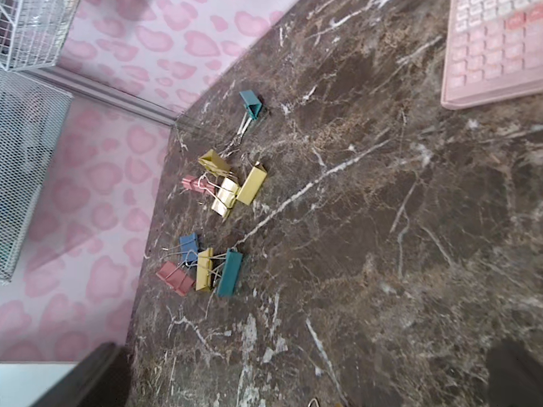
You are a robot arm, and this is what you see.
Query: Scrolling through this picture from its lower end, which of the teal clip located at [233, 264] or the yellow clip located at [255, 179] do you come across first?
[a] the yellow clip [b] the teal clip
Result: b
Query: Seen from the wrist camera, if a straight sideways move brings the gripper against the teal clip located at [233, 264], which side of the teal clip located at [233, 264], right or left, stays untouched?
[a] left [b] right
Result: a
